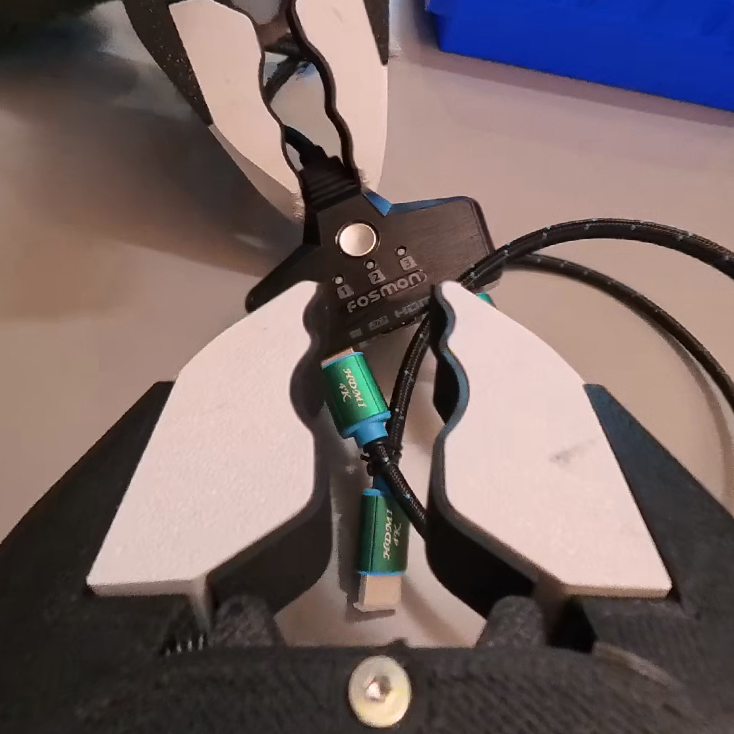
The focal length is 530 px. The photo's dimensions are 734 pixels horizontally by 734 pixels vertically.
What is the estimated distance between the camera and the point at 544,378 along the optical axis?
0.311 ft

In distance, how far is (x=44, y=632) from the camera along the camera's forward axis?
0.062 metres

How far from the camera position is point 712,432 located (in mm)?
253

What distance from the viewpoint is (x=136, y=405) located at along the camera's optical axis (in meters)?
0.091

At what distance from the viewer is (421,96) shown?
33.7 cm

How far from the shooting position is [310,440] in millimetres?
84

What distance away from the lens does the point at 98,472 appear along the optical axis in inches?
3.13

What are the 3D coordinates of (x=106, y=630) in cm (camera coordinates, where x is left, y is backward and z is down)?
(2.8, -6.2, 2.8)

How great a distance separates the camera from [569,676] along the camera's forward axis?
0.054 metres

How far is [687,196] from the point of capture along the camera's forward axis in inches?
13.42
